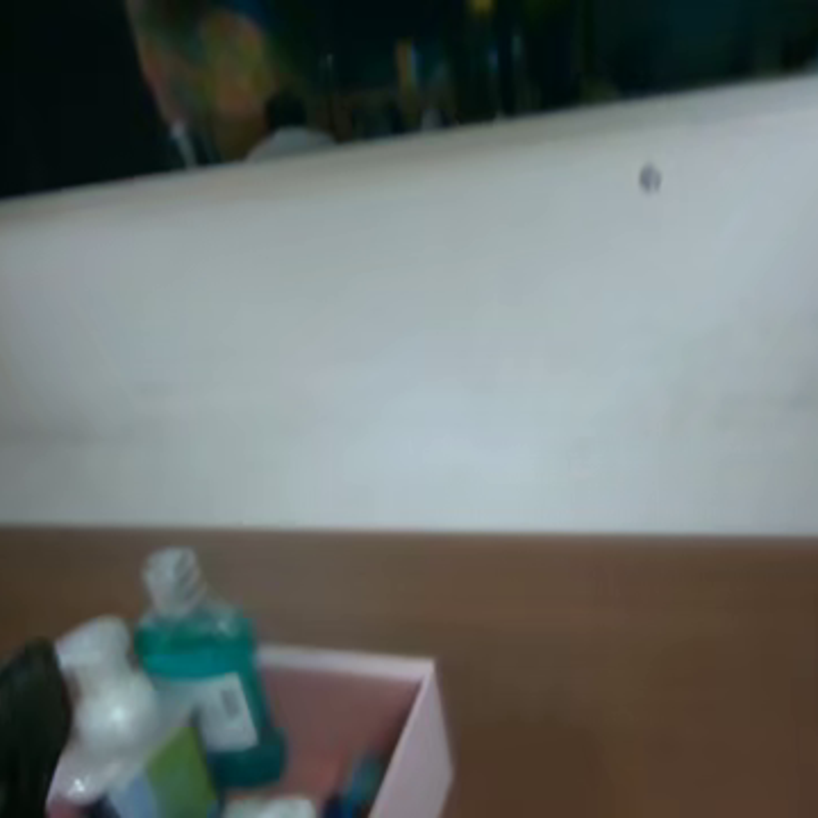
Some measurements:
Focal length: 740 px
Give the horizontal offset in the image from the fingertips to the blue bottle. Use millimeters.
left 137
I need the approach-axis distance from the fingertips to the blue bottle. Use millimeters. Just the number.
270
